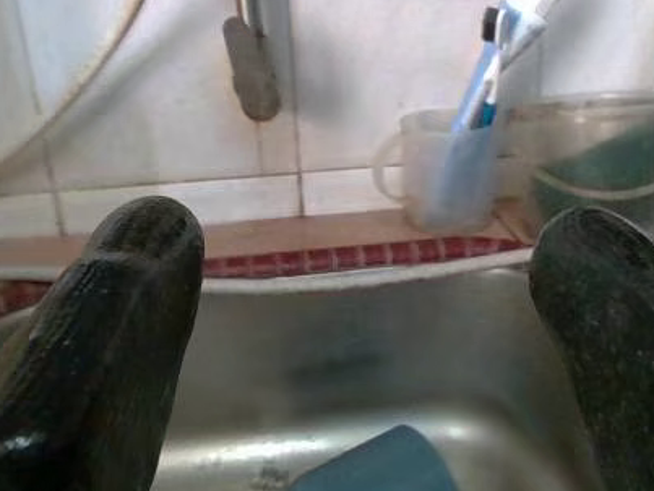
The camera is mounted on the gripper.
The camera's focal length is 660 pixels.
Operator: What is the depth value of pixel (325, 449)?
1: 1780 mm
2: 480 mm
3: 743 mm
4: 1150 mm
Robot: 2
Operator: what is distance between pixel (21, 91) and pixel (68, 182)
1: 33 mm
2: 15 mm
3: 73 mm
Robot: 3
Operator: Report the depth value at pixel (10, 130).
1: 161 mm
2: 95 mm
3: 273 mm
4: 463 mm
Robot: 4
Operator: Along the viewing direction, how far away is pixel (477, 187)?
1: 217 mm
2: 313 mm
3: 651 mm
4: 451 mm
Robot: 4
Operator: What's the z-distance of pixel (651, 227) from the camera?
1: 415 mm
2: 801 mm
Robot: 1
